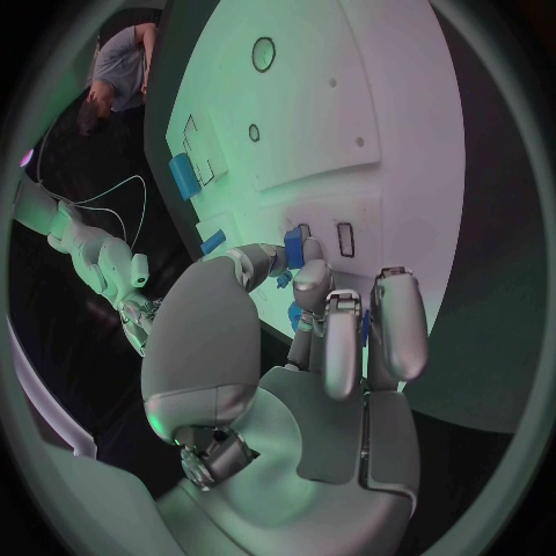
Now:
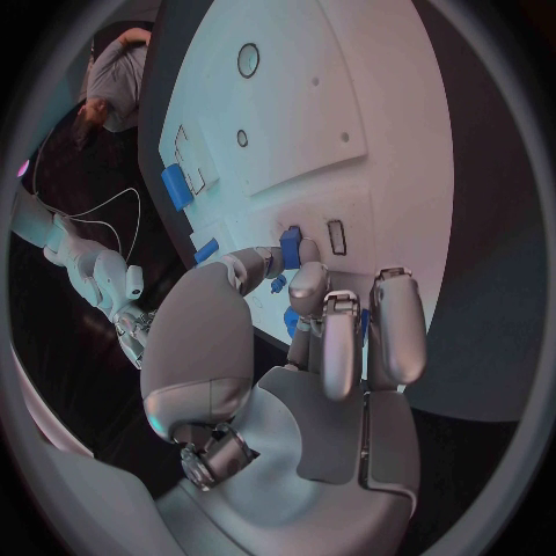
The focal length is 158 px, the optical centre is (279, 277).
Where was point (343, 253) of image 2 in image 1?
[351, 255]
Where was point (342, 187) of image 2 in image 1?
[353, 190]
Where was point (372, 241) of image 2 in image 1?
[380, 246]
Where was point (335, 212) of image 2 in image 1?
[345, 215]
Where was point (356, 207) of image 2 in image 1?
[366, 212]
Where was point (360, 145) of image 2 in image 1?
[375, 151]
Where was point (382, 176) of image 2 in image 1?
[394, 184]
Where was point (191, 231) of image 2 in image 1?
[198, 220]
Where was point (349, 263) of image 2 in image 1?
[355, 265]
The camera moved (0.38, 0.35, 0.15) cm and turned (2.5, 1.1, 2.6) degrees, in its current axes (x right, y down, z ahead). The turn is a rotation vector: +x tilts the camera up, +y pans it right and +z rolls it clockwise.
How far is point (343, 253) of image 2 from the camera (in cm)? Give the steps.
Same point in image 1: (351, 255)
Lens distortion: small
Corrected for the turn = (351, 255) rotated by (-2.5, -1.1, -2.6) degrees = (346, 259)
Disparity in y = 259 - 253 = 6 px, too small to triangulate
Depth ≈ 11.2 cm
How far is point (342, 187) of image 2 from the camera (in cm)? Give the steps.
Same point in image 1: (353, 190)
Lens distortion: too large to triangulate
Depth ≈ 9.1 cm
